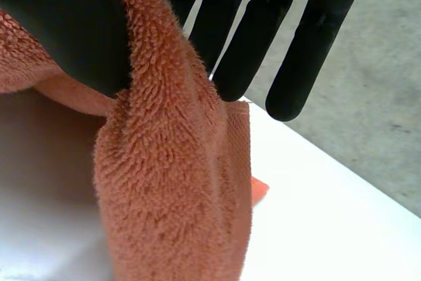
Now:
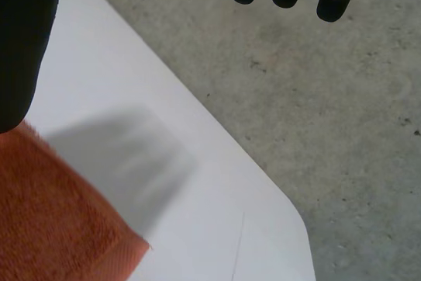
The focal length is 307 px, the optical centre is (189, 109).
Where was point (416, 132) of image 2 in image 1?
out of view
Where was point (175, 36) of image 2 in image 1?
[312, 114]
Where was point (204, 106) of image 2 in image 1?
[352, 171]
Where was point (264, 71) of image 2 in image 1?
[408, 131]
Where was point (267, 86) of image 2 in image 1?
[414, 145]
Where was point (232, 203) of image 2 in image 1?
out of view
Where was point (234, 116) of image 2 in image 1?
[385, 175]
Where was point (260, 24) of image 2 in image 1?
[393, 91]
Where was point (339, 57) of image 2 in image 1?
out of view
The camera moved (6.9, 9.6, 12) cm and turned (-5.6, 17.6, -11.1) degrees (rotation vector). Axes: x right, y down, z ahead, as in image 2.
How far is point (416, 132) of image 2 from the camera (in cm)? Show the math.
In image 1: out of view, so can't triangulate
Depth ≈ 43.3 cm
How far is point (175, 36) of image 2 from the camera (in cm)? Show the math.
In image 1: (312, 114)
Lens distortion: small
Corrected for the turn = (312, 114) rotated by (5.6, -17.6, 11.1) degrees = (212, 98)
Shift in y = 98 - 36 = 62 px
Pixels from centre = 98 - 109 = -11 px
Depth = (focal length · move down - pixels from centre · move ahead) / shift = (307 · 9.6 - (-11) · 12) / 62 = (2947.2 - (-132)) / 62 = 3079.2 / 62 = 49.7 cm
